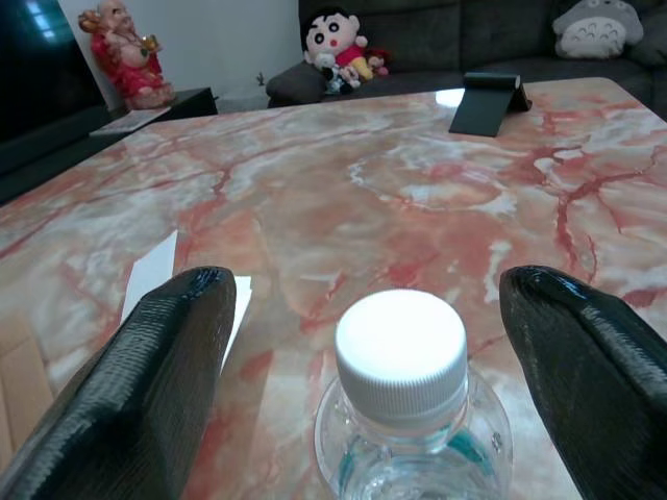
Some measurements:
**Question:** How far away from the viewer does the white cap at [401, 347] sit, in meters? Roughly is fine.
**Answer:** 0.09 meters

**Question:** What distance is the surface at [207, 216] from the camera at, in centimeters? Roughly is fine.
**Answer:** 47 centimeters

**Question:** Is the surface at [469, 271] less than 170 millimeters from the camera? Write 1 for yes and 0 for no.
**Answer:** 0

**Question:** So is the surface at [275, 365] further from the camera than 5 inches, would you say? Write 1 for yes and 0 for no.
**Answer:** 1

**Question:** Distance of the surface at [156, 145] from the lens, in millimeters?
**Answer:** 755 millimeters

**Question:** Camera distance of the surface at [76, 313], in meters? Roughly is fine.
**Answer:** 0.35 meters

